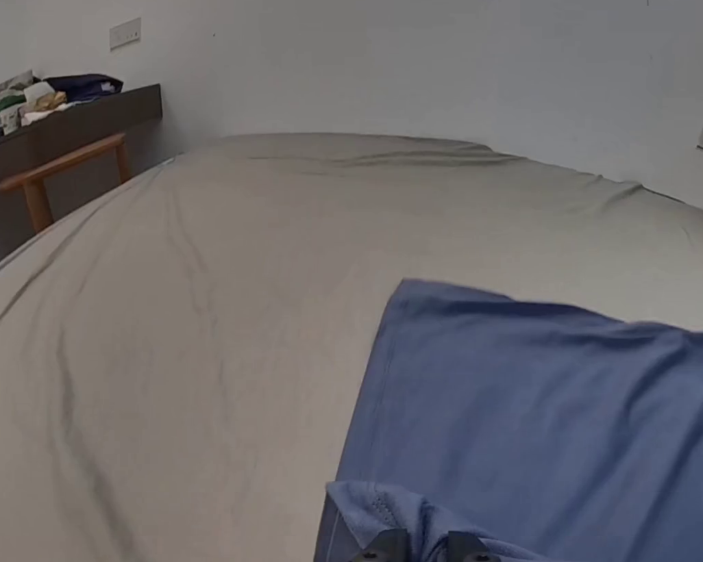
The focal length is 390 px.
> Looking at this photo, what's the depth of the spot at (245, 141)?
49.2 inches
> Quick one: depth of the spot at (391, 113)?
48.1 inches
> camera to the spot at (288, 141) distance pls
47.3 inches
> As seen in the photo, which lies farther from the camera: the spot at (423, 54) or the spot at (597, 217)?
the spot at (423, 54)
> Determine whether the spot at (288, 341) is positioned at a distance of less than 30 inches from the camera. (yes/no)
yes
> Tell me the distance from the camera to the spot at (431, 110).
46.6 inches
